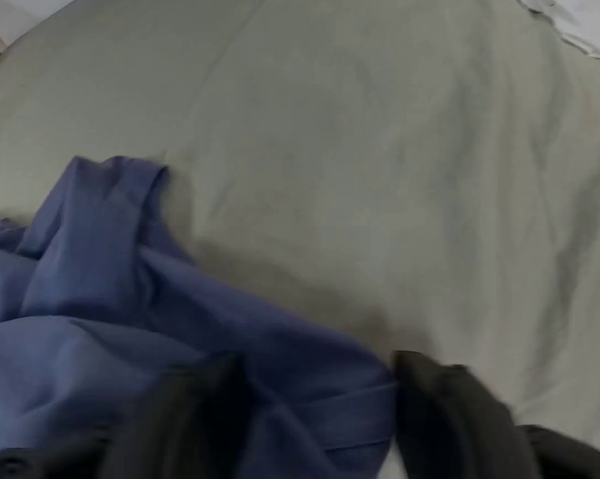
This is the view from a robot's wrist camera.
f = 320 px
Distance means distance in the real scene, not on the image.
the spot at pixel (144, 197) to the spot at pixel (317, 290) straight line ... 0.11 metres
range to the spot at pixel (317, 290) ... 0.13 metres
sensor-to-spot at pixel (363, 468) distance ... 0.10 metres
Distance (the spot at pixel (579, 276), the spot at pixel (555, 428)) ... 0.07 metres
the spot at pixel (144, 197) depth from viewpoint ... 0.16 metres
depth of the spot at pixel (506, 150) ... 0.14 metres
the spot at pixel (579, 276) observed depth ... 0.11 metres
